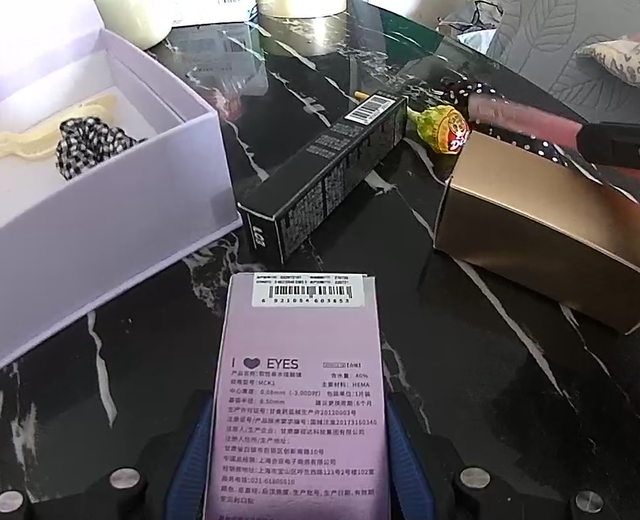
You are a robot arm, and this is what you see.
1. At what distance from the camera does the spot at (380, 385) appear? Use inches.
4.5
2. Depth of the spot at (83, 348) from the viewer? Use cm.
13.9
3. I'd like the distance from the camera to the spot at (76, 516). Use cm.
6.0
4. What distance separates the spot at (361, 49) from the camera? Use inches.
12.5
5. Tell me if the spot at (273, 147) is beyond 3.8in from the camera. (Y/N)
Y
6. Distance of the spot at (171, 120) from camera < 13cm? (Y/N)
N
